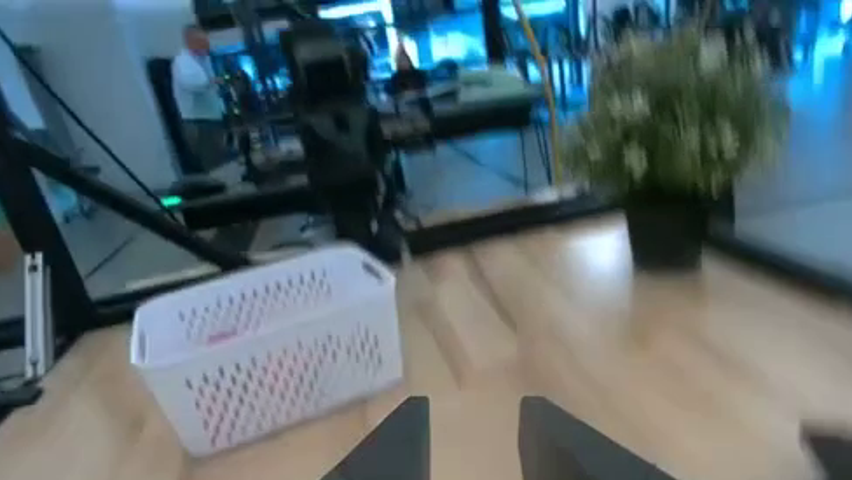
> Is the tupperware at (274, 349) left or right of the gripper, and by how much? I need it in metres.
Left 0.119 m.
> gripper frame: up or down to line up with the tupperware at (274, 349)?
Down.
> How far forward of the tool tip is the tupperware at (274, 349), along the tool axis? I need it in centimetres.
26.5 cm.
